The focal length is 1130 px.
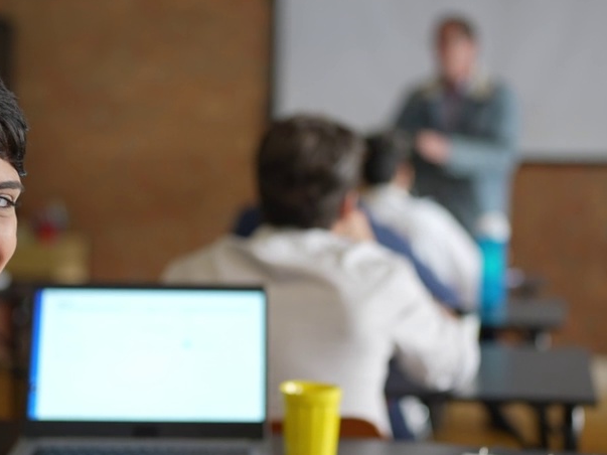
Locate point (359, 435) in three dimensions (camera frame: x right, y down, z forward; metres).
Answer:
(0.10, 0.35, 1.91)

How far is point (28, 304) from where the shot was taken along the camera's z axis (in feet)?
13.4

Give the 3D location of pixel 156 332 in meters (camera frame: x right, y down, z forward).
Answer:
(-0.23, 0.16, 1.73)

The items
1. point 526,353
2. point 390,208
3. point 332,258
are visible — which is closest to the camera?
point 332,258

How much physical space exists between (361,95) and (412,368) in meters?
4.16

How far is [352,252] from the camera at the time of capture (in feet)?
7.36

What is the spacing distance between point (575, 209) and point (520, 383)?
12.8ft

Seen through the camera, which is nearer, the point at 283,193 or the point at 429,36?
the point at 283,193

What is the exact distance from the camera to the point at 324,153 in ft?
7.58

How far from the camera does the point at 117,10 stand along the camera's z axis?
667cm

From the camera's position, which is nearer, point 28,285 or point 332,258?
point 332,258

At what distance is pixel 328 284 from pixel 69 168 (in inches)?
190

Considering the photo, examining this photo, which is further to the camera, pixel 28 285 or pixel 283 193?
pixel 28 285

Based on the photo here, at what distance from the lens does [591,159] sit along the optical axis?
6164mm

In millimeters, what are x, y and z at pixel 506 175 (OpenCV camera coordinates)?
(1093, -278, 6137)

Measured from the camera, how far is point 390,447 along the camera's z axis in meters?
1.78

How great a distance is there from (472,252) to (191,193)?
281cm

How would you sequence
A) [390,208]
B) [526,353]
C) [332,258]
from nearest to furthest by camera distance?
[332,258] → [526,353] → [390,208]

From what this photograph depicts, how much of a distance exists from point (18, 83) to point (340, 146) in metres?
4.84

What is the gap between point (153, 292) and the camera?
1.74 m

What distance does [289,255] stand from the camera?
2.25 meters

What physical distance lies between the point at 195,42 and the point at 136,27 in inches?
15.0

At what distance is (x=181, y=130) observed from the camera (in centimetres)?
662
